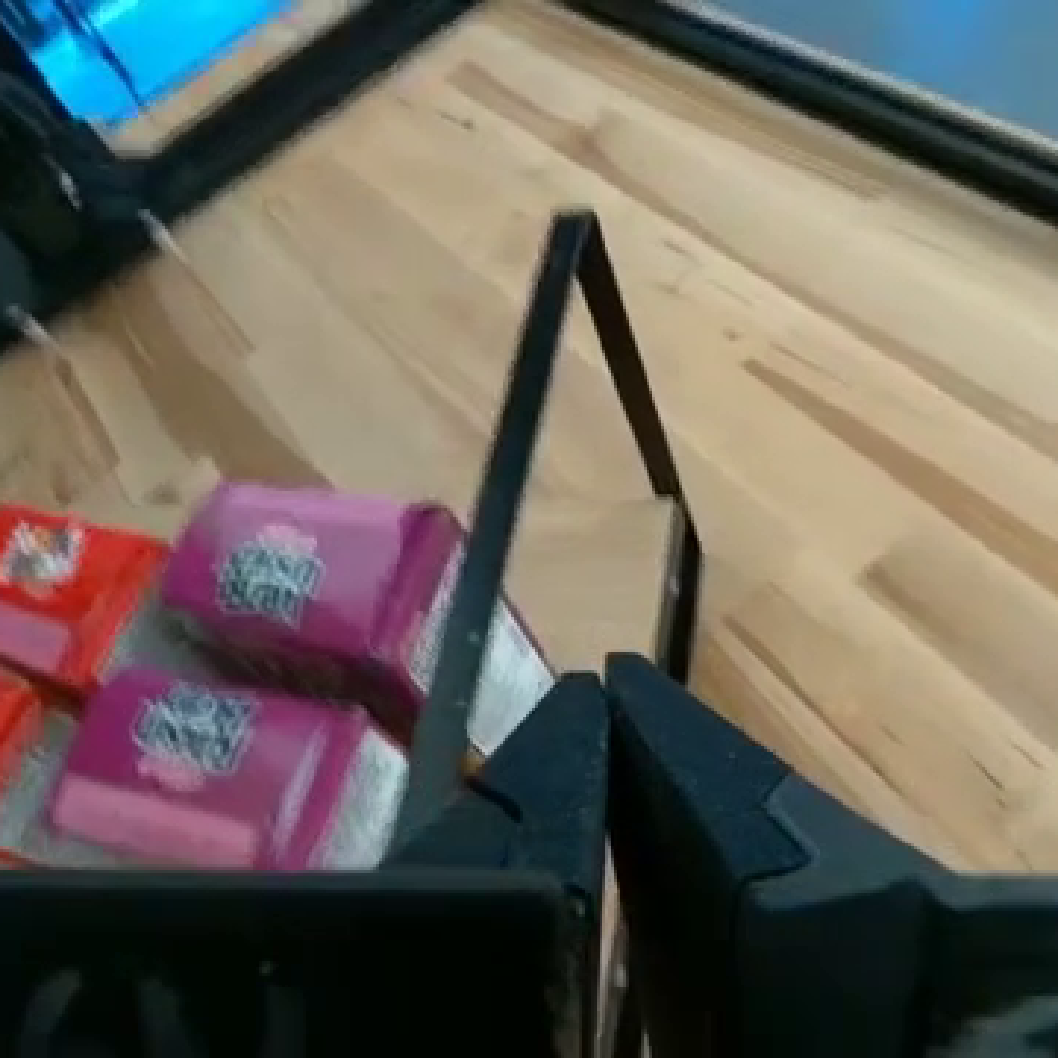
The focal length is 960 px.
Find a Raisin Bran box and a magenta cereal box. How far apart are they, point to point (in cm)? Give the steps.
Raisin Bran box: pixel (42, 601), depth ≈ 25.2 cm
Magenta cereal box: pixel (218, 777), depth ≈ 20.0 cm
Offset across the image ≈ 7.1 cm
Depth offset = 25.2 − 20.0 = 5.2 cm
Distance = √(offset across the image² + depth offset²) = √(7.1² + 5.2²) = 8.8 cm
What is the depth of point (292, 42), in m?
0.745
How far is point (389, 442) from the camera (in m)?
0.480
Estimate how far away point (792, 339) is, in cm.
43.3
